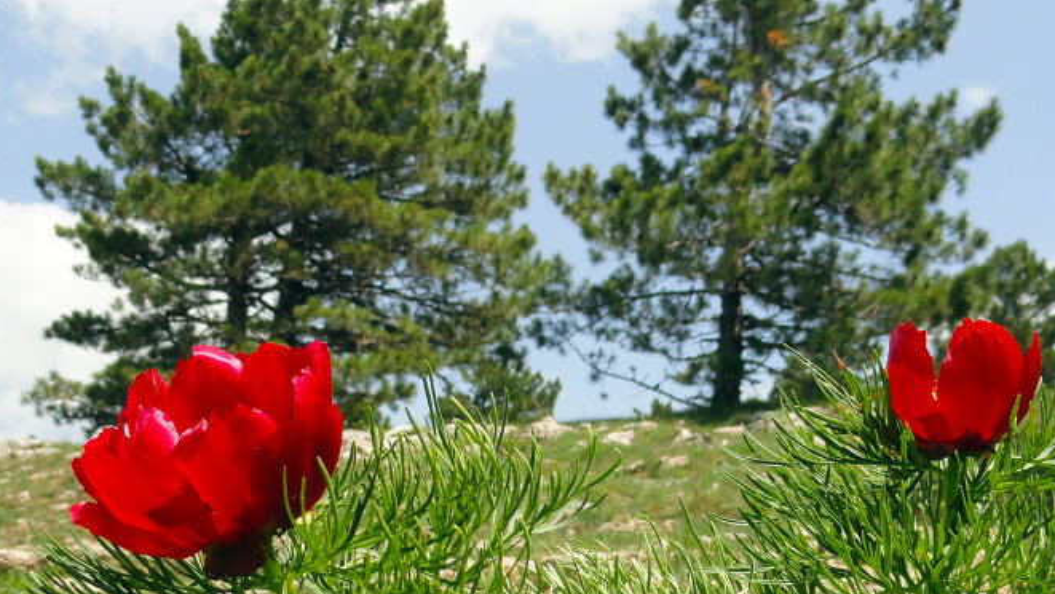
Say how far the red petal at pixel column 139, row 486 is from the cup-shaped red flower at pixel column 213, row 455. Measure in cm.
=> 2
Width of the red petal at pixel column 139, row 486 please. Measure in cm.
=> 3
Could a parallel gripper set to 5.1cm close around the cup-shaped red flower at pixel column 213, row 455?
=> No.
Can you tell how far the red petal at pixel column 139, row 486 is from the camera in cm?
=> 35
